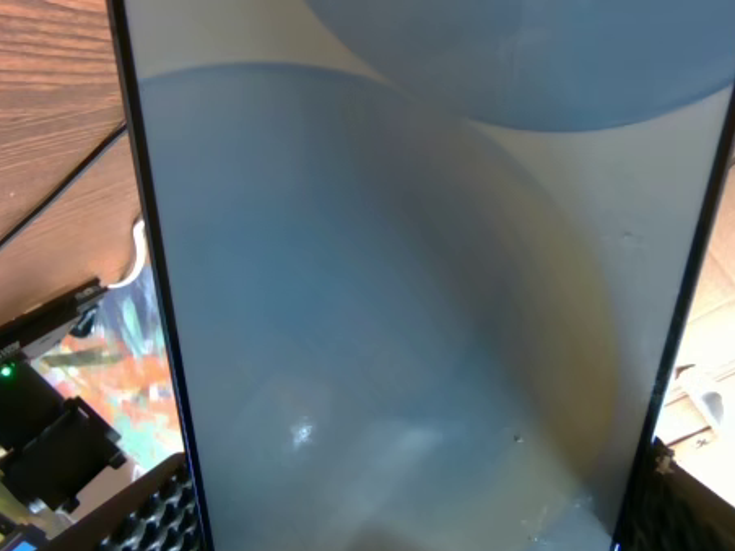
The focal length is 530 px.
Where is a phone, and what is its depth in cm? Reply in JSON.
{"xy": [431, 164], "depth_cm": 6.6}
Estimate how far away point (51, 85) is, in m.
0.251
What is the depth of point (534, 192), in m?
0.067
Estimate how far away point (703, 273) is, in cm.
84.1
